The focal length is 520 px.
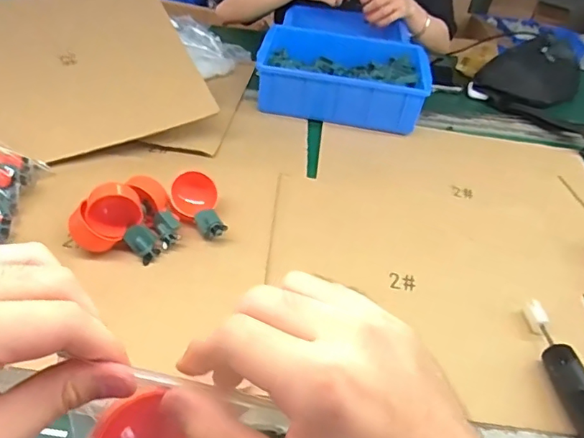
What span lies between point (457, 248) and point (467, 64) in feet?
1.930

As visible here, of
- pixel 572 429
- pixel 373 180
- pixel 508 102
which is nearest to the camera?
pixel 572 429

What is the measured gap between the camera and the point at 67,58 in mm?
883

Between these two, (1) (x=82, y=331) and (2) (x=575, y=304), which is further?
(2) (x=575, y=304)

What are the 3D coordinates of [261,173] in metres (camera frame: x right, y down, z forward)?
(-0.046, -0.068, 0.778)

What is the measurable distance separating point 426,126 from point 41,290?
860 millimetres

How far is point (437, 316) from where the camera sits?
615 mm

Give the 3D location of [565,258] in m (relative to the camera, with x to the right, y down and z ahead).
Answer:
(0.374, 0.054, 0.724)

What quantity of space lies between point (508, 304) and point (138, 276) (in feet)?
1.486

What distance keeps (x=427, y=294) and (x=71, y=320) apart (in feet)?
1.690

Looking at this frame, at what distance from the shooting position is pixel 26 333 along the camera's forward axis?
0.595 ft

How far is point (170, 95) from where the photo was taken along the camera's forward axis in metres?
0.848

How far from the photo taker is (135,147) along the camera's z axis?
30.63 inches

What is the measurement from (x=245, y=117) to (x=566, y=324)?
58.2 cm

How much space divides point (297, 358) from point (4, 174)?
593 mm

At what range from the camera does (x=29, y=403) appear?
0.635 ft

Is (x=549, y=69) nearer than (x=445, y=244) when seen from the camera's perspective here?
No

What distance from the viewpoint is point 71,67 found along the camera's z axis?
0.874 m

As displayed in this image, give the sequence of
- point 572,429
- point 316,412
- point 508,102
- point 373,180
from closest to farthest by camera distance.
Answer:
point 316,412, point 572,429, point 373,180, point 508,102

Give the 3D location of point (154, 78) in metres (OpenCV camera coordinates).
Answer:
(-0.233, -0.236, 0.873)

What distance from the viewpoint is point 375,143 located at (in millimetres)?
902

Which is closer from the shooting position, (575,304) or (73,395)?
(73,395)

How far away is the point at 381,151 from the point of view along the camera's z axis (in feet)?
2.929
